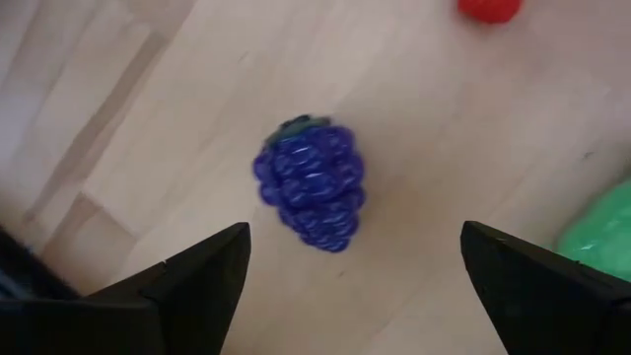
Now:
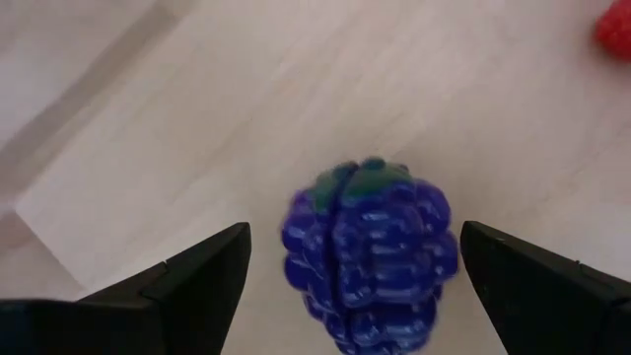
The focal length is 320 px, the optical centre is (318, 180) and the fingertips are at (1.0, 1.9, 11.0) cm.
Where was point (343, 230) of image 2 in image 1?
[281, 159]
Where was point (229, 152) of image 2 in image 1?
[220, 124]
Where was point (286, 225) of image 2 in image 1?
[253, 166]
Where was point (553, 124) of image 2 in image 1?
[439, 75]
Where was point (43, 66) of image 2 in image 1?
[82, 90]
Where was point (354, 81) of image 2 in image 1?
[301, 59]
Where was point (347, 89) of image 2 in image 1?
[296, 65]
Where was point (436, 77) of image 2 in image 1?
[355, 50]
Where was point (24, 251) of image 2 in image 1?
[92, 221]
